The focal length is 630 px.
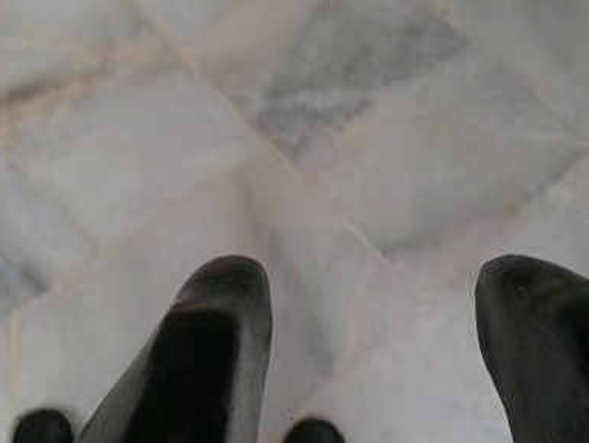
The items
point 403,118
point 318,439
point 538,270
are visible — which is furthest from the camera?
point 403,118

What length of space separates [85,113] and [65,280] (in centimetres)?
20.8

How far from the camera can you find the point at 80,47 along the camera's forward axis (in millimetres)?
797

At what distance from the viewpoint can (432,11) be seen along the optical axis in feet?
2.47

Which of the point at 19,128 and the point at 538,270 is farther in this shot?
the point at 19,128

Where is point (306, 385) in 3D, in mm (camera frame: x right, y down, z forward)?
(12, 174, 657)

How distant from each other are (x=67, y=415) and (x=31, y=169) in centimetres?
29.6

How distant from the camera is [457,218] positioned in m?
0.69

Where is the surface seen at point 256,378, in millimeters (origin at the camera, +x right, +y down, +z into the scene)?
(-5, 20, 77)

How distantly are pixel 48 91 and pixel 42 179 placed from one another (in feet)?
0.39

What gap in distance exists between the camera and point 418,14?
753 millimetres

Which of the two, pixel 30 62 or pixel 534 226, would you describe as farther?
pixel 30 62

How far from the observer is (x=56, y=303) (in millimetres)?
705

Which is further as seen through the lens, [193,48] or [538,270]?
[193,48]

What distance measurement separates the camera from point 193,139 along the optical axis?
2.440 ft

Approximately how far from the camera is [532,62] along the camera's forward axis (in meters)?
0.72

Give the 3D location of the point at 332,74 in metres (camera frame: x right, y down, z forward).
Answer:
(0.044, -0.173, 0.745)

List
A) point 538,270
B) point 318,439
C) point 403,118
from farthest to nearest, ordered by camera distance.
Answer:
point 403,118, point 318,439, point 538,270

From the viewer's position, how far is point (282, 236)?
2.302 feet

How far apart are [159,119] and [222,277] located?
0.70 m

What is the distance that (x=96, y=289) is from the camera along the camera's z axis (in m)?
0.70

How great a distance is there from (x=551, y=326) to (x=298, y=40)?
28.60 inches

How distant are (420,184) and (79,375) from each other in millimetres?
434
